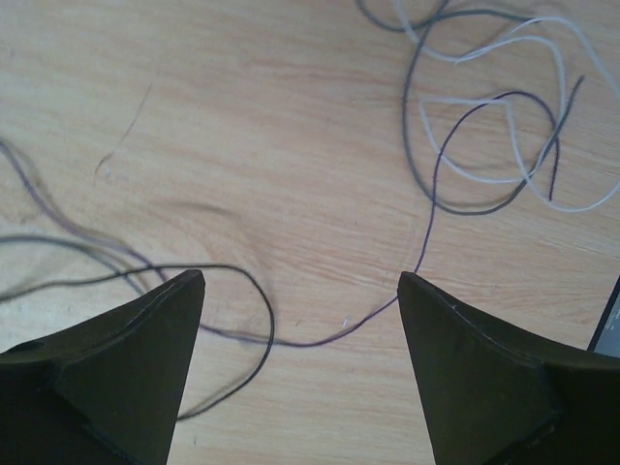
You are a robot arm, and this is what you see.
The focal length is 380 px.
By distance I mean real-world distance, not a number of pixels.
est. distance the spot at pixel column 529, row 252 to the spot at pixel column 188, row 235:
26 centimetres.
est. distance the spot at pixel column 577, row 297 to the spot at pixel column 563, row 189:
10 centimetres.
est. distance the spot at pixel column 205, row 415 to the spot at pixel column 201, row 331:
7 centimetres.
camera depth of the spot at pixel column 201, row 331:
26 centimetres.
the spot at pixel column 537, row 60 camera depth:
26 centimetres.
